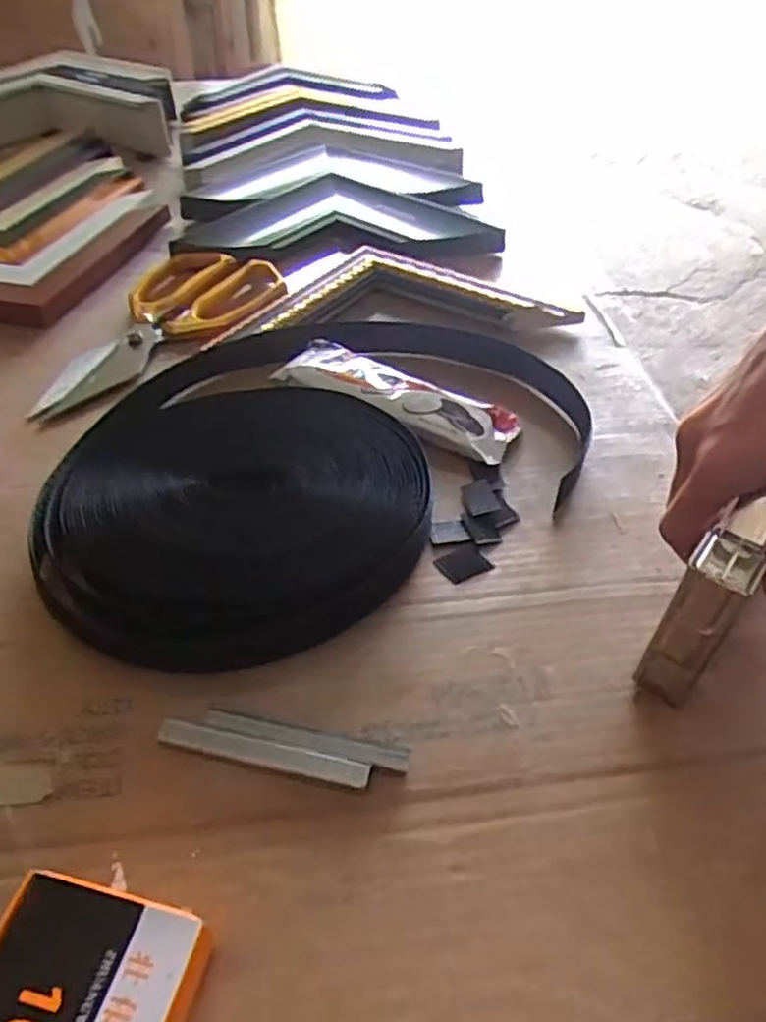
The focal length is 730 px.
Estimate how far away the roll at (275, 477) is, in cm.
42.0
